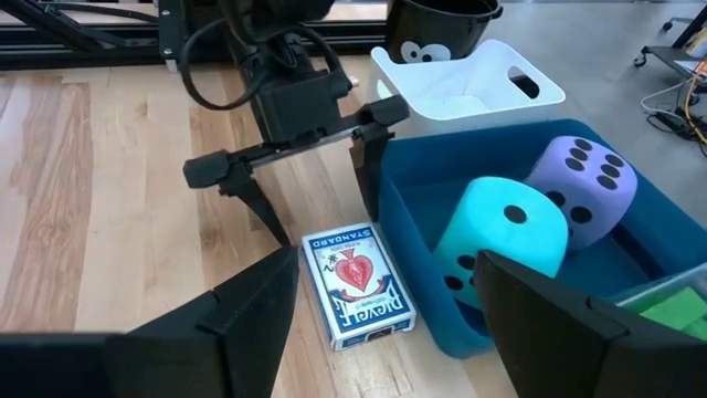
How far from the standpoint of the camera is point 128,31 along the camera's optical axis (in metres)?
0.471

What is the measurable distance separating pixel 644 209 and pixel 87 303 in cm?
49.3

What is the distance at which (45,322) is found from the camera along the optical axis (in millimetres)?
251

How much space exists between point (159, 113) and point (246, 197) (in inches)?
8.42

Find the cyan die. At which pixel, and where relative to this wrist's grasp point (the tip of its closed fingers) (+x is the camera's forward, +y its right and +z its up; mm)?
(503, 239), offset (140, 93, -8)

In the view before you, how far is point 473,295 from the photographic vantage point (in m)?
0.287

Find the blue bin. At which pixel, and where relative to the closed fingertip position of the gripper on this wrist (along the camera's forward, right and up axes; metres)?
(451, 331), offset (0.136, 0.056, -0.070)

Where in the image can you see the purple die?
(583, 181)

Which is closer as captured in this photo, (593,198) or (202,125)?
(593,198)

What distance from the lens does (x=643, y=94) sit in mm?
2526

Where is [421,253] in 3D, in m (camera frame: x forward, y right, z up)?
(0.261, 0.049, -0.038)

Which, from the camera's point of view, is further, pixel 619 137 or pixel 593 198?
pixel 619 137

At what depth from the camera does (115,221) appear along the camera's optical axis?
1.019ft

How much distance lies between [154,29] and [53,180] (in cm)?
26.2

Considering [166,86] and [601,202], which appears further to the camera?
[166,86]

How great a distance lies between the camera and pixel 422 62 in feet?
1.535

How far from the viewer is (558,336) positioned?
0.228ft

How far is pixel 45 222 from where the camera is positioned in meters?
0.300

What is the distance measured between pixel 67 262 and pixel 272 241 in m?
0.158

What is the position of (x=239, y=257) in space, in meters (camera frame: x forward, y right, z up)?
(0.306, -0.098, -0.048)

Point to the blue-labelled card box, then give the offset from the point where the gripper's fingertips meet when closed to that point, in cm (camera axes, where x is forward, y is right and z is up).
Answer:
(358, 284), offset (17.4, -0.7, -4.7)
